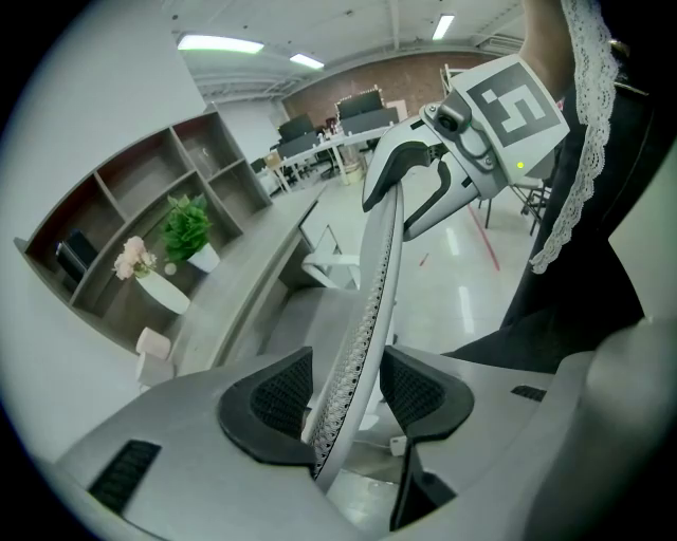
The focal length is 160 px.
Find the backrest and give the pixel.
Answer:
(376, 276)

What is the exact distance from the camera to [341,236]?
1.642 meters

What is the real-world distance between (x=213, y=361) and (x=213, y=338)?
0.197ft

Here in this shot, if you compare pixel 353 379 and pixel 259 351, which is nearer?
pixel 353 379

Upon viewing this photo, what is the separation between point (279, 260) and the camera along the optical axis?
491 millimetres

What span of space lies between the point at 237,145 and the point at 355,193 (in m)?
1.871

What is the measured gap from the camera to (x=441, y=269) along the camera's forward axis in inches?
39.23

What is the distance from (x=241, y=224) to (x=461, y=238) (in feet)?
4.974

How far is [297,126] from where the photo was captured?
1959mm

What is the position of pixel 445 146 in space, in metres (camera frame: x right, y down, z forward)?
(0.095, -0.114, 0.108)

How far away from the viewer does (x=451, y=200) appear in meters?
0.125

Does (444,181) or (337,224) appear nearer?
(444,181)

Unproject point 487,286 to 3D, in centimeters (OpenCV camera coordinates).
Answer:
(91.4, 10.1, 79.6)

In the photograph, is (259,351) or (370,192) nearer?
(370,192)

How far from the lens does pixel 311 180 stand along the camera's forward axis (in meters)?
3.473

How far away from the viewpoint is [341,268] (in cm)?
95.7

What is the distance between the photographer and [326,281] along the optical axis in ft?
2.656

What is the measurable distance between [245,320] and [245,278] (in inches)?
4.51
